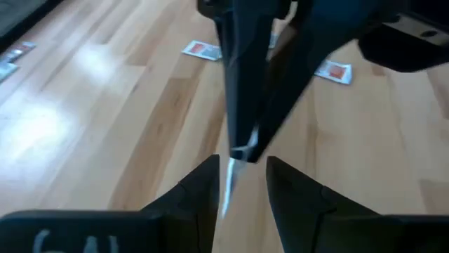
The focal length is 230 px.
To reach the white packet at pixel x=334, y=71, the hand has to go right.
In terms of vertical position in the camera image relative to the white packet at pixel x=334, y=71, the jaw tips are further down.
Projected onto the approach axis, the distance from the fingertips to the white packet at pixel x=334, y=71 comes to 20 cm.
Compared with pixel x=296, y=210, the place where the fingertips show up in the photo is higher.
